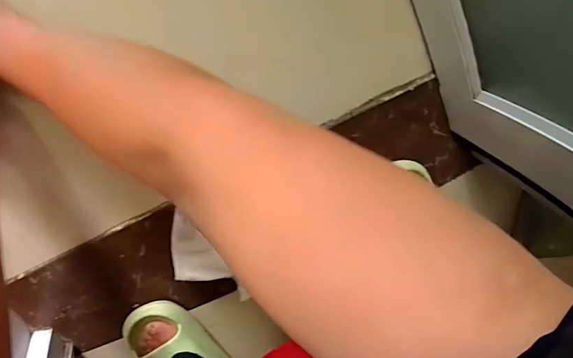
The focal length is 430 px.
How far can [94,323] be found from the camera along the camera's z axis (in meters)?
0.543

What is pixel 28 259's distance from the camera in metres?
0.481

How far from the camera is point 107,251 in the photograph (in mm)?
501

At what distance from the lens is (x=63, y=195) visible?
45.8 centimetres

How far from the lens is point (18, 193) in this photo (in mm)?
443

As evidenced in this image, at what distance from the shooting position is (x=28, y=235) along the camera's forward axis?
46.9 cm

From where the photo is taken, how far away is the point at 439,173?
2.037 feet
